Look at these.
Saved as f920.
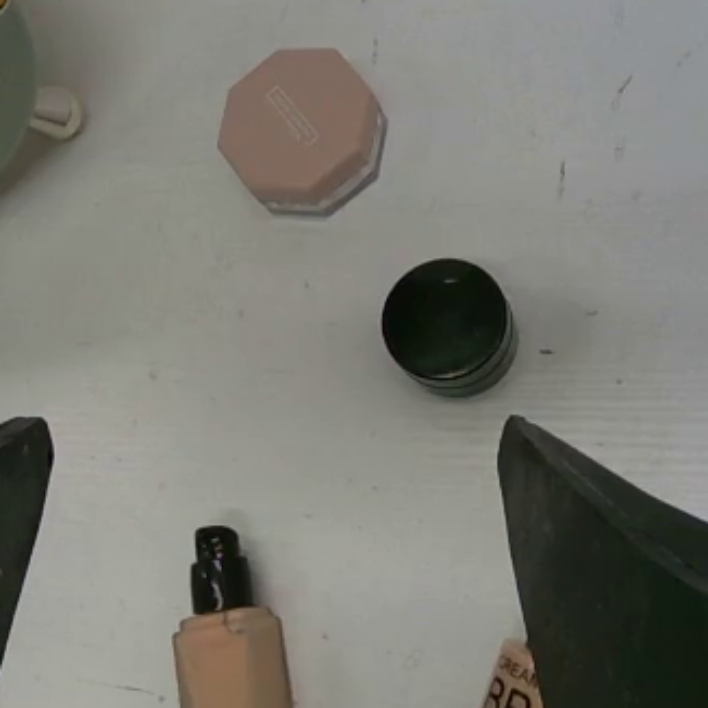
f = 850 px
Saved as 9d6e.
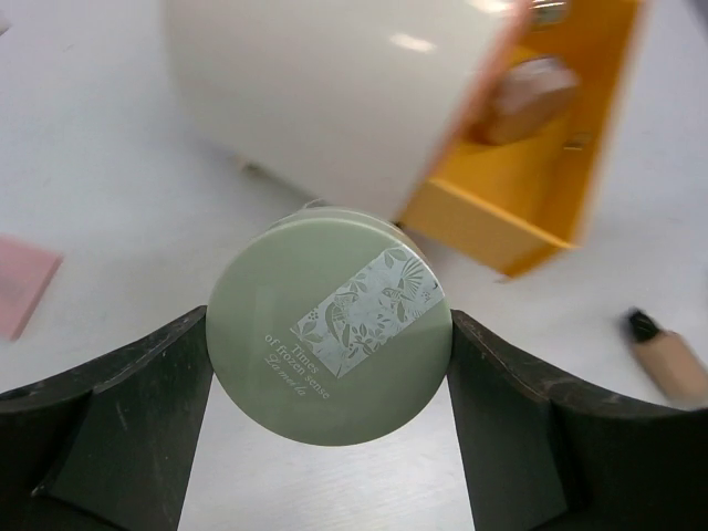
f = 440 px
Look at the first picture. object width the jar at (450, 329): 5.1 centimetres
